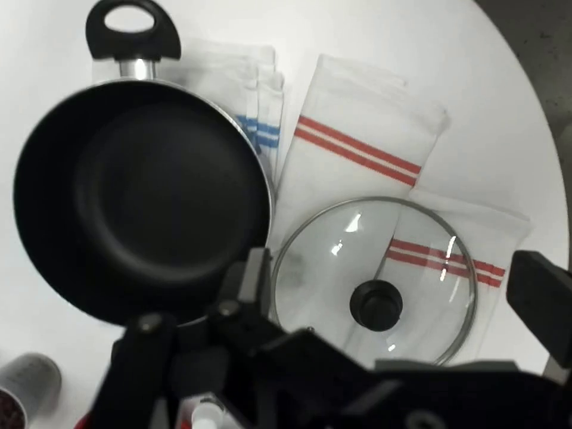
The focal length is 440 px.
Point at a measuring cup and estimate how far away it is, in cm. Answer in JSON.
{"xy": [37, 378], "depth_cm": 52.1}
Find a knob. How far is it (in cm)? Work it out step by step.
Pixel: (376, 305)
Edges: (350, 297), (401, 313)
Span in pixels = √((401 − 350)² + (313 − 297)²) = 53 px
Actual span ≈ 6.0 cm
Depth = focal length × actual span / span in pixels = 440 × 6.0 / 53 = 49.8 cm
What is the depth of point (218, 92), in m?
0.496
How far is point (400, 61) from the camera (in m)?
0.488
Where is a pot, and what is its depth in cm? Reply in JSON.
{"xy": [161, 185], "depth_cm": 49.8}
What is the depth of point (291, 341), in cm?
9.5
